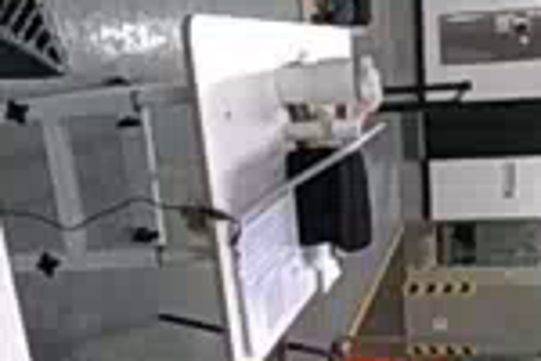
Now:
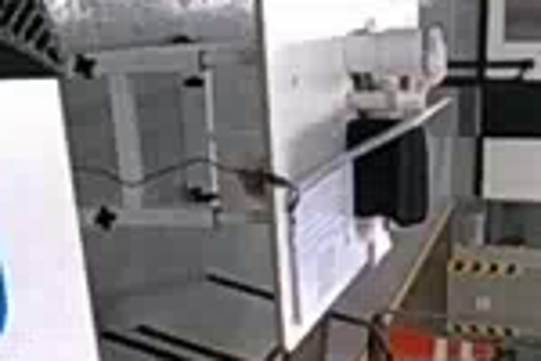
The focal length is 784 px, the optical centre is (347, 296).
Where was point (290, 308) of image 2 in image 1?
[240, 341]
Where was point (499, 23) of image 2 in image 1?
[435, 48]
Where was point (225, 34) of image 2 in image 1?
[161, 74]
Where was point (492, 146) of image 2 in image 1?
[437, 168]
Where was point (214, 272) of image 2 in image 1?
[161, 310]
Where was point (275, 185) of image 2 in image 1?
[216, 220]
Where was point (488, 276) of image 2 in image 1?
[443, 296]
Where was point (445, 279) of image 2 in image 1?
[401, 303]
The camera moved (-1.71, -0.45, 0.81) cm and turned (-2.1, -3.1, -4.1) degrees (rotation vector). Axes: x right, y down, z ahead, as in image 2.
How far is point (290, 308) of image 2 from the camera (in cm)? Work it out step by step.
Same point in image 1: (240, 341)
Lens distortion: small
Corrected for the turn = (240, 341) rotated by (2.1, 3.1, 4.1) degrees = (281, 306)
Parallax in x = 281 − 290 = -9 px, too small to triangulate
Depth by eye ≈ 130.5 cm
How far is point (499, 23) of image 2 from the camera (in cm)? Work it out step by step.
Same point in image 1: (435, 48)
Lens distortion: small
Corrected for the turn = (435, 48) rotated by (2.1, 3.1, 4.1) degrees = (499, 22)
Parallax in y = 22 − 23 = -1 px, too small to triangulate
Depth by eye ≈ 889.9 cm
